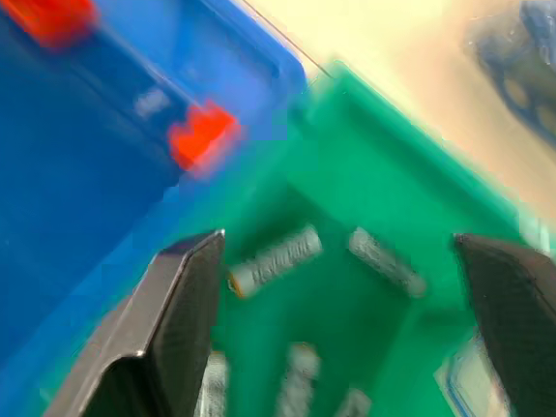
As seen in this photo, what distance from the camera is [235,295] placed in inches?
6.79

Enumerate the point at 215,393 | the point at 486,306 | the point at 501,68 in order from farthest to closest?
the point at 501,68 > the point at 215,393 > the point at 486,306

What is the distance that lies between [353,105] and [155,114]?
0.097 metres

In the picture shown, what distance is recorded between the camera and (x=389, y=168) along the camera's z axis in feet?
0.519

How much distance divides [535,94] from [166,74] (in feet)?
0.830

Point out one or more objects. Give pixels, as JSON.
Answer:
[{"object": "green bin", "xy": [364, 180]}]

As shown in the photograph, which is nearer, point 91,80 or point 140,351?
point 140,351

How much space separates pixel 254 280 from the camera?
173 mm

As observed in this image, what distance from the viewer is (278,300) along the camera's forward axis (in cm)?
18.1

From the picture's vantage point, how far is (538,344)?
64 millimetres

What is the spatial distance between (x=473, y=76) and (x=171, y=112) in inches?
9.29

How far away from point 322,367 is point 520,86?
0.795ft

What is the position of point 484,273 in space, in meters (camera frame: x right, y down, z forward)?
(0.046, 0.014, 0.083)

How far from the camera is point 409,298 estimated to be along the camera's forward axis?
20.6cm

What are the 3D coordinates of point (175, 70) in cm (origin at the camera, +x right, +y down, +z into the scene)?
(-5.1, -6.9, 19.2)

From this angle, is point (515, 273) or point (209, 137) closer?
point (515, 273)

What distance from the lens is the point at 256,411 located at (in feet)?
0.541

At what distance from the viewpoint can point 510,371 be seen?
0.074 m
